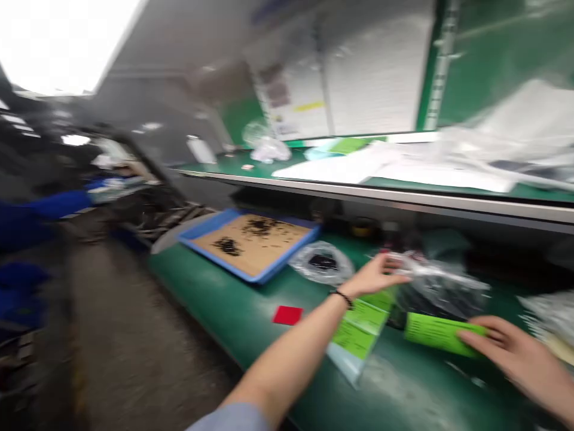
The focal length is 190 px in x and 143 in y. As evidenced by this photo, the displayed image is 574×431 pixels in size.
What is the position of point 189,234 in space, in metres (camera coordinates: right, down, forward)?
(-0.445, 0.116, 0.926)

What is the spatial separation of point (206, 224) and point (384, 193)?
905 millimetres

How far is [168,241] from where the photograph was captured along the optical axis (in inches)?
52.59

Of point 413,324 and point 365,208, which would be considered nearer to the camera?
point 413,324

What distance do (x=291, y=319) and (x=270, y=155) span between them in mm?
598

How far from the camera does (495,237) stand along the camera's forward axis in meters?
0.532

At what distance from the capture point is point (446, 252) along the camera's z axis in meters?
0.490

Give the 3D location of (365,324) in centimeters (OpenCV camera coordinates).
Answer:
(18.3, 33.5, 42.4)

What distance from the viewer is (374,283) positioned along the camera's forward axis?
353 millimetres

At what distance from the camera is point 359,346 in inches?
14.99

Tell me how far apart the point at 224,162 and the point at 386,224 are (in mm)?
769

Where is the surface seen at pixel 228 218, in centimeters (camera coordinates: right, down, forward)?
(-30.1, 1.7, 102.9)

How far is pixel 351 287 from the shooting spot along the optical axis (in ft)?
1.161

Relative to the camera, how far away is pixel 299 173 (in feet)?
1.377

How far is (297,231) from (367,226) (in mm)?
286

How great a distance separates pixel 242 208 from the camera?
3.211 feet

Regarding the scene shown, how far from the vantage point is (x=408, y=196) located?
0.817 ft

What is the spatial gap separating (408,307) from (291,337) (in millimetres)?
296

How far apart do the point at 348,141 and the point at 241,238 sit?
64.5 centimetres
